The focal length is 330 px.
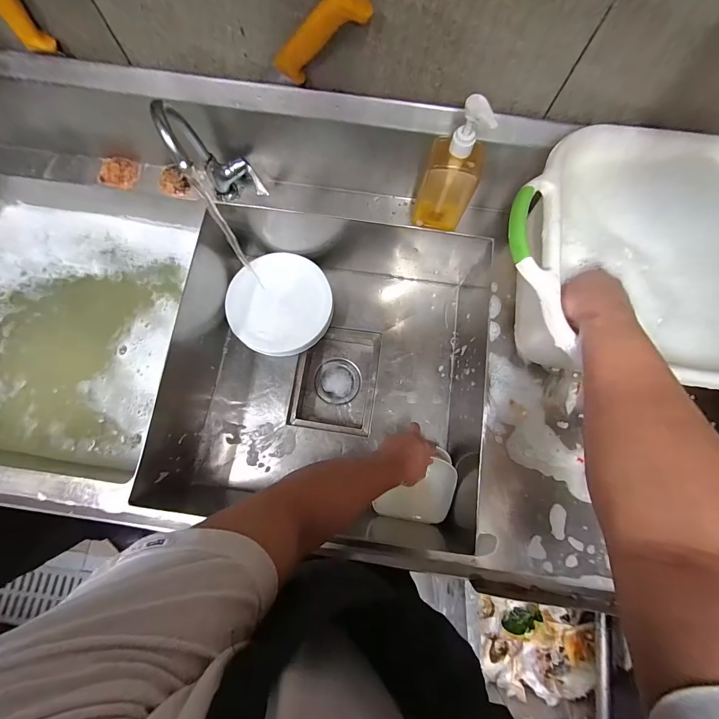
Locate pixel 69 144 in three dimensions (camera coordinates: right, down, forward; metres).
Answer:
(-0.549, -0.408, 0.618)

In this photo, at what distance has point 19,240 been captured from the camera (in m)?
0.697

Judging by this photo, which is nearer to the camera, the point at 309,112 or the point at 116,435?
the point at 309,112

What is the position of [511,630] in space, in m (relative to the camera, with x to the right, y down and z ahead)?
(0.313, 0.556, 0.671)

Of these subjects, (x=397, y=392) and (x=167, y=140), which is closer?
(x=167, y=140)

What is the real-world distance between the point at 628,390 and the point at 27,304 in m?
1.023

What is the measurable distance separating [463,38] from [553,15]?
0.096 metres

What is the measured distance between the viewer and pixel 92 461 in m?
0.609

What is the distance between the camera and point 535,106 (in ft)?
1.497

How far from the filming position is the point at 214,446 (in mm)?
721

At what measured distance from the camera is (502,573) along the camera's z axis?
0.491m

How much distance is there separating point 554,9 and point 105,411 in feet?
2.966

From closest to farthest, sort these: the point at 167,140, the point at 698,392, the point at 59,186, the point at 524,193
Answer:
the point at 167,140 < the point at 524,193 < the point at 698,392 < the point at 59,186

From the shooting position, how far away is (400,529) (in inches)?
24.90

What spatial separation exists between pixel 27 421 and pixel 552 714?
47.77 inches

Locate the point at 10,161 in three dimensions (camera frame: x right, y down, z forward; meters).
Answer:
(-0.671, -0.380, 0.628)

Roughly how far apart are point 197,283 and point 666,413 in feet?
2.244

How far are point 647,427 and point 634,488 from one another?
5.3cm

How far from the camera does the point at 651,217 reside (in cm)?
44.8

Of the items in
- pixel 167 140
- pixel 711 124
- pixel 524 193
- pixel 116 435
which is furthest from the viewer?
pixel 116 435

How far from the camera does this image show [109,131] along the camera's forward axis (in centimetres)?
59.4

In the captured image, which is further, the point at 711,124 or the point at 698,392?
the point at 698,392

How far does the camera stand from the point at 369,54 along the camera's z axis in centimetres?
42.8
